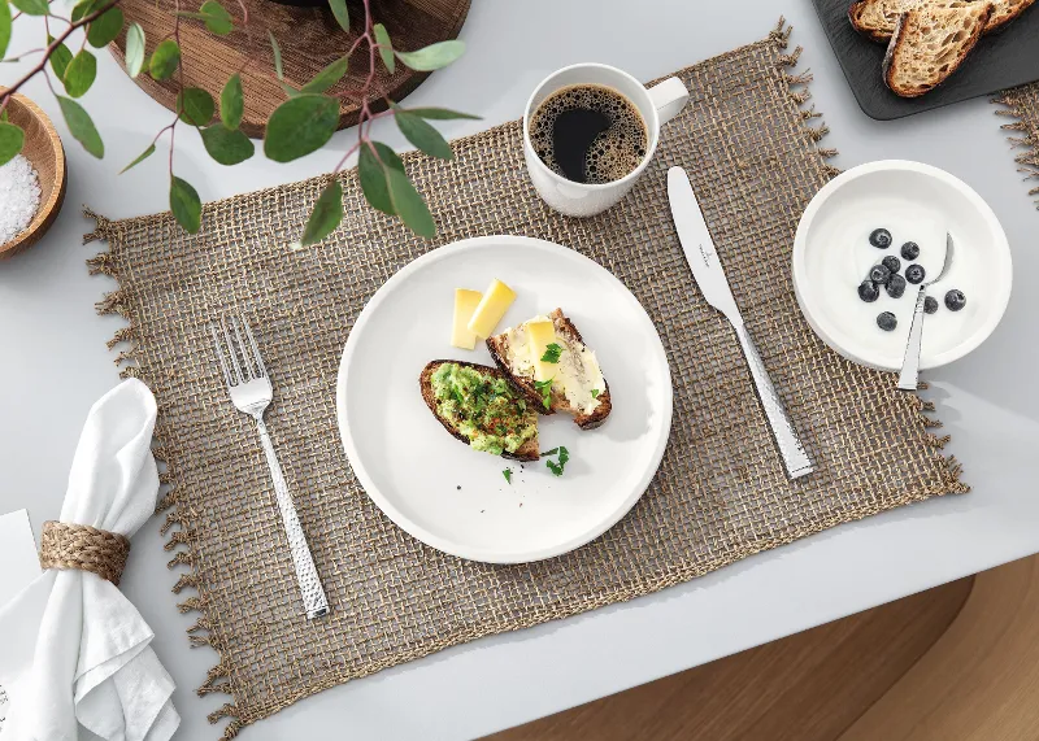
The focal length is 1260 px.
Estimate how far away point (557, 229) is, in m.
0.93
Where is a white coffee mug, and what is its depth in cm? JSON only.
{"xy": [646, 107], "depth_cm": 86.1}
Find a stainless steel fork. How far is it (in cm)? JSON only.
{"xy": [253, 405], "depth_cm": 89.6}
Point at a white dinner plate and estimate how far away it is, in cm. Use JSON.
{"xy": [474, 478], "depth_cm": 88.4}
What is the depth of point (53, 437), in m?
0.91
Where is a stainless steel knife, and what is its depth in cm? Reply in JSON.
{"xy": [730, 310], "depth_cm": 91.5}
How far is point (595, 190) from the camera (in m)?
0.85
